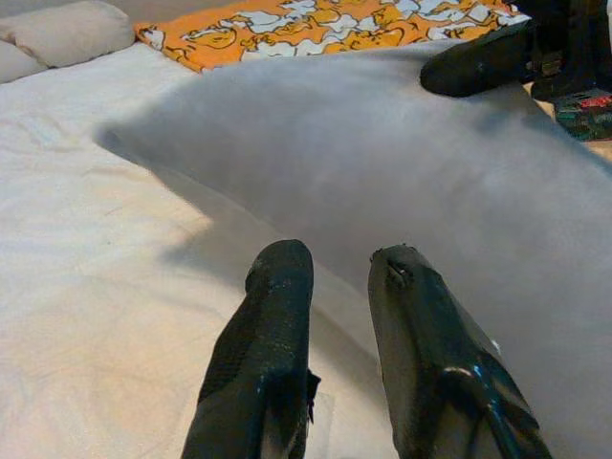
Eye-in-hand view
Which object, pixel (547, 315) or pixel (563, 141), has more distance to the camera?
Pixel (563, 141)

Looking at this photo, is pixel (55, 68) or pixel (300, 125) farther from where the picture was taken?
Pixel (55, 68)

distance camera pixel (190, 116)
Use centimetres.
About 28.4 cm

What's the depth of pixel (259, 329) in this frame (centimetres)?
About 6.5 cm

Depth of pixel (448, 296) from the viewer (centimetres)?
About 7.3 cm

